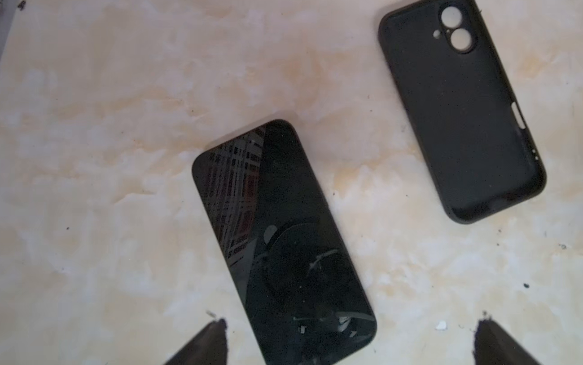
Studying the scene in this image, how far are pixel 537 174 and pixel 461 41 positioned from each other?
0.346 feet

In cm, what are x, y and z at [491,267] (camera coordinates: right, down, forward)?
(13.6, 5.4, 18.6)

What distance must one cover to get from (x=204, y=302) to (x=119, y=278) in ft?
0.185

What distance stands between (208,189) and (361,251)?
107 millimetres

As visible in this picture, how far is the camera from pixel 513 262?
0.605ft

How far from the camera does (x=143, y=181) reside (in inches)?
8.88

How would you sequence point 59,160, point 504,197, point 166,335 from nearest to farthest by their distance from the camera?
1. point 504,197
2. point 166,335
3. point 59,160

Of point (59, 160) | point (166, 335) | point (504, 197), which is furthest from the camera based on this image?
point (59, 160)

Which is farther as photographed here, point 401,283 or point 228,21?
point 228,21

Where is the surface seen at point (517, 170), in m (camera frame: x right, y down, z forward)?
(0.158, -0.007, 0.186)

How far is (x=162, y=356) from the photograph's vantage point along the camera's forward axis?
0.702ft

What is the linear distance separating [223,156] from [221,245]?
0.053 m

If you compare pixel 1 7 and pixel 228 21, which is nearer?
pixel 228 21

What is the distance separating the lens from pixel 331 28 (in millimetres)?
217

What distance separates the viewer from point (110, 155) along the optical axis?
0.756 ft

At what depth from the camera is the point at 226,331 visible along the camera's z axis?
21.0cm

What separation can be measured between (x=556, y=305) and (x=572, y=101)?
0.138m

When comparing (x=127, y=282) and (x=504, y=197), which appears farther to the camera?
(x=127, y=282)

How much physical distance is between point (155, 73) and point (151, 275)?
0.419ft

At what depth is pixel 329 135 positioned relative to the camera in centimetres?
21.0

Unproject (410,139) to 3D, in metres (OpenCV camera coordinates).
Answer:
(0.085, -0.029, 0.202)

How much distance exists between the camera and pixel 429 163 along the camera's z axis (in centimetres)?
19.3

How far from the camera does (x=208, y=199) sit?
0.211 m
